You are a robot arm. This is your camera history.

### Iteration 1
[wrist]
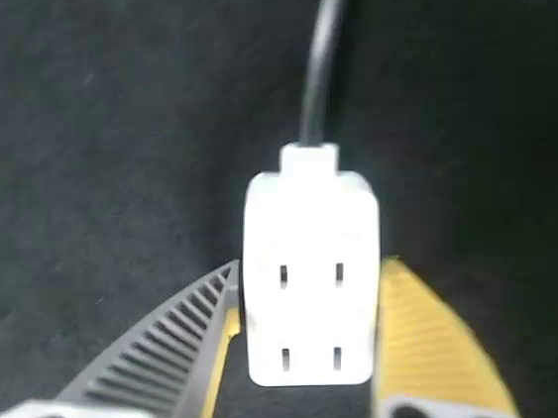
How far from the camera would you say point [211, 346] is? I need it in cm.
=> 9.4 centimetres
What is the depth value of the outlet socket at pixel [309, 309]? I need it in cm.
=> 10.2 centimetres

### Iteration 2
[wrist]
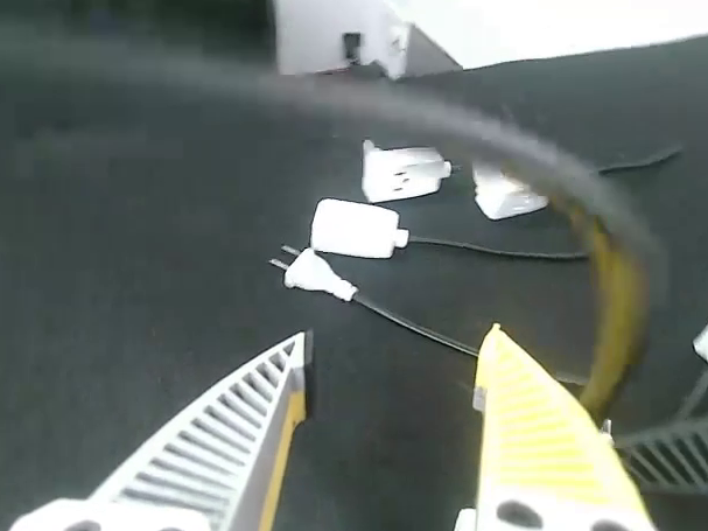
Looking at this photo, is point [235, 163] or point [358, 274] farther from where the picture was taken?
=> point [235, 163]
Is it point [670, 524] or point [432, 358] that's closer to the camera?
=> point [670, 524]

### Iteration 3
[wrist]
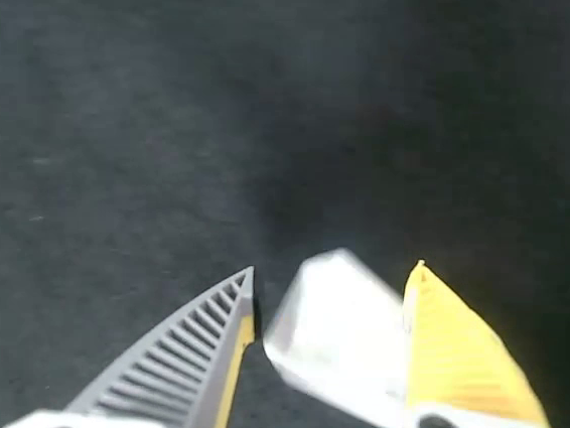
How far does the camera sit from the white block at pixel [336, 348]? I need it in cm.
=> 14.0 centimetres
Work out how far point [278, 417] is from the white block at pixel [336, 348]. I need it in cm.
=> 3.2 centimetres

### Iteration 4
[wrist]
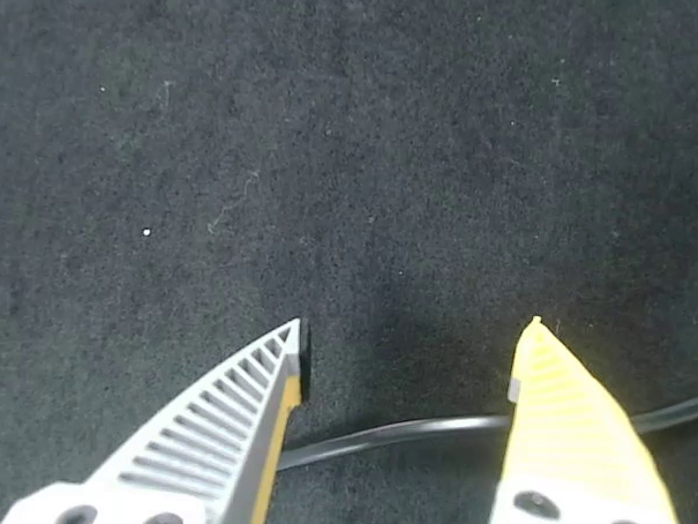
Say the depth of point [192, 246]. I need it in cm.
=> 15.8 centimetres
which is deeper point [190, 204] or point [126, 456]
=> point [190, 204]
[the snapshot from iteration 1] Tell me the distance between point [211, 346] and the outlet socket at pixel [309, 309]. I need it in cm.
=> 2.3 centimetres

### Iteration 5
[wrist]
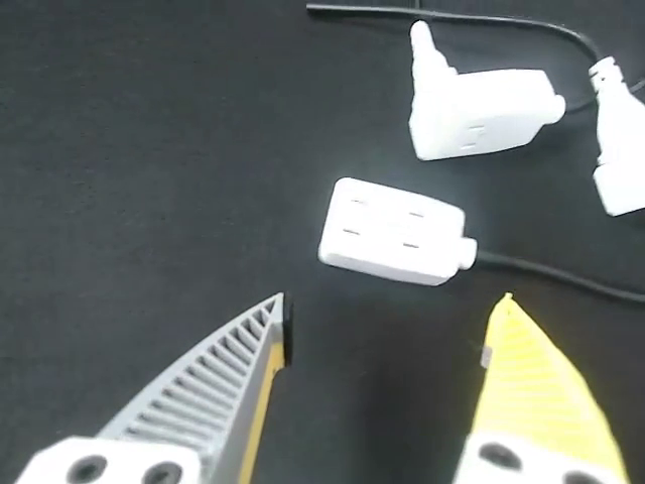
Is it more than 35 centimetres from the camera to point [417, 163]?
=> no
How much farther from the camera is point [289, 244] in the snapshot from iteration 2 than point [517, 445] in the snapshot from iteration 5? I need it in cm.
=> 27.3 centimetres
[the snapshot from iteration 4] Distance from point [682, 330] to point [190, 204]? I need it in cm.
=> 14.8 centimetres
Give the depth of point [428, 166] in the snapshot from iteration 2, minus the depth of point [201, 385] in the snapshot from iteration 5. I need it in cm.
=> 26.9 centimetres
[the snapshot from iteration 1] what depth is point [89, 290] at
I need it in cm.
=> 12.0 centimetres
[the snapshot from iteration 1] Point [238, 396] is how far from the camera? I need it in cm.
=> 13.4 centimetres
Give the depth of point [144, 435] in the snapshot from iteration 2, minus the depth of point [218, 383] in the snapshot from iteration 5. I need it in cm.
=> 15.1 centimetres
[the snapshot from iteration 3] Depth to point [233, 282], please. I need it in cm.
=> 11.7 centimetres
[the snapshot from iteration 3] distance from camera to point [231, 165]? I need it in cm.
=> 14.6 centimetres
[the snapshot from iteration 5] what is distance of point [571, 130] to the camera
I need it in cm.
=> 22.7 centimetres
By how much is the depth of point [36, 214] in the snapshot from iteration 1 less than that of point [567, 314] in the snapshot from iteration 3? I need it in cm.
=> 2.6 centimetres
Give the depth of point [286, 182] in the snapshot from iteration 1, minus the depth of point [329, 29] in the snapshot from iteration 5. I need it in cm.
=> -16.3 centimetres
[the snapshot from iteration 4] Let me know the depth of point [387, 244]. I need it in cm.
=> 15.5 centimetres
